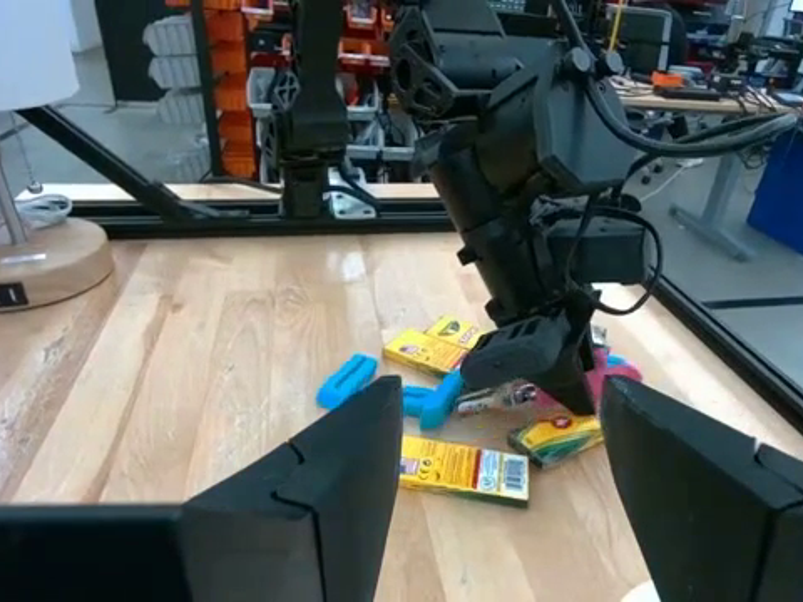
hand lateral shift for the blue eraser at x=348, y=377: 0.087m to the left
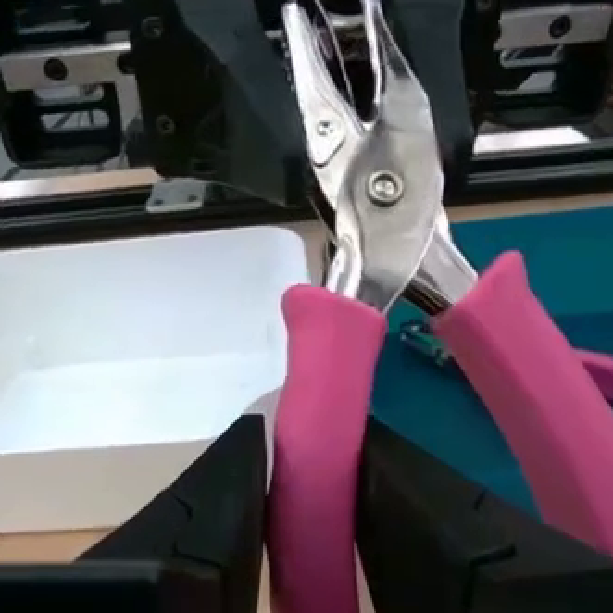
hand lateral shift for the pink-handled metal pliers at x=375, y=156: 0.012m to the right
